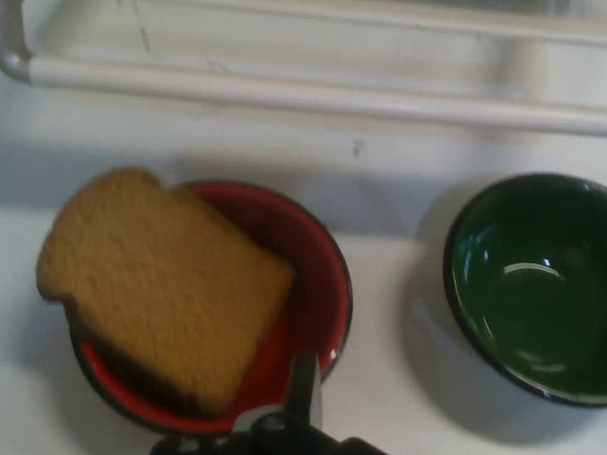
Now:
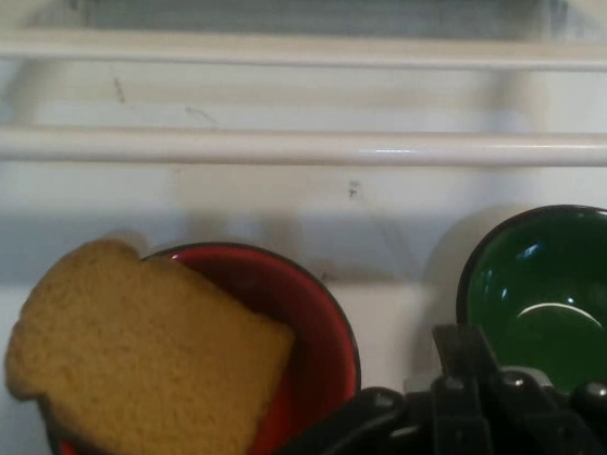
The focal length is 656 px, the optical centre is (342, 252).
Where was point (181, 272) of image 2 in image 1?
[196, 203]
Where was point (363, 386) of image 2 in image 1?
[353, 325]
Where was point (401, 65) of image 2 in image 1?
[412, 26]
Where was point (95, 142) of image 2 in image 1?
[128, 76]
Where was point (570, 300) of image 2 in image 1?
[546, 262]
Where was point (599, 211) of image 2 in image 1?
[580, 180]
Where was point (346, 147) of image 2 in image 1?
[356, 99]
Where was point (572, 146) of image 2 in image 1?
[560, 114]
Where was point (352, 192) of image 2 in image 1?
[356, 149]
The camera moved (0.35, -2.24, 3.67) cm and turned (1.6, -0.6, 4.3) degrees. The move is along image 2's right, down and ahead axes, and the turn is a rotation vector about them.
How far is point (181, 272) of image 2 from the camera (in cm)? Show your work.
In image 1: (196, 203)
Lens distortion: small
With the camera's turn undone = (196, 203) rotated by (-1.6, 0.6, -4.3) degrees = (201, 232)
Shift in y = 232 - 272 = -40 px
Pixels from centre = 232 - 252 = -20 px
Depth = (focal length × move down - pixels from centre × move ahead) / shift = (656 × (-2.24) - (-20) × 3.67) / (-40) = (-1469.44 - (-73.4)) / (-40) = -1396.04 / (-40) = 34.9 cm
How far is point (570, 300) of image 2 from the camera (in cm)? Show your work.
In image 1: (546, 262)
Lens distortion: small
With the camera's turn undone = (546, 262) rotated by (-1.6, 0.6, -4.3) degrees = (555, 265)
Shift in y = 265 - 300 = -35 px
Pixels from centre = 265 - 252 = 13 px
Depth = (focal length × move down - pixels from centre × move ahead) / shift = (656 × (-2.24) - 13 × 3.67) / (-35) = (-1469.44 - 47.71) / (-35) = -1517.15 / (-35) = 43.3 cm
